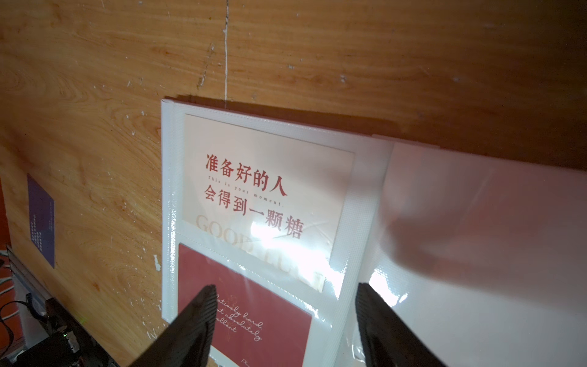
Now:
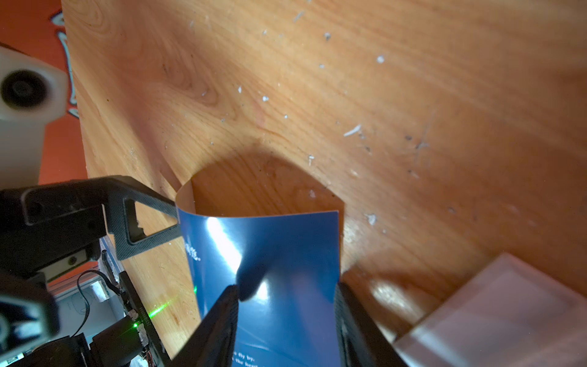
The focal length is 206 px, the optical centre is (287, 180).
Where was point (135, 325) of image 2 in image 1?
[64, 335]
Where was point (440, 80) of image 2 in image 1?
[143, 61]
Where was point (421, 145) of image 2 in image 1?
[147, 82]
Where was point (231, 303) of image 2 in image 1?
on the gripper
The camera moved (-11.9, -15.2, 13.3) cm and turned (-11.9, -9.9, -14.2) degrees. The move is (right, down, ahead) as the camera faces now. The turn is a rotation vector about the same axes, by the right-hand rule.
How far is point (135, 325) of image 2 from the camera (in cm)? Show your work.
Same point in image 1: (64, 335)
Lens distortion: small, but non-square pixels can throw off triangulation
Depth by eye ≈ 35.2 cm
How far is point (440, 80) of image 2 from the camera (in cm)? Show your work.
Same point in image 1: (143, 61)
Lens distortion: small, but non-square pixels can throw off triangulation
Depth by eye ≈ 6.2 cm
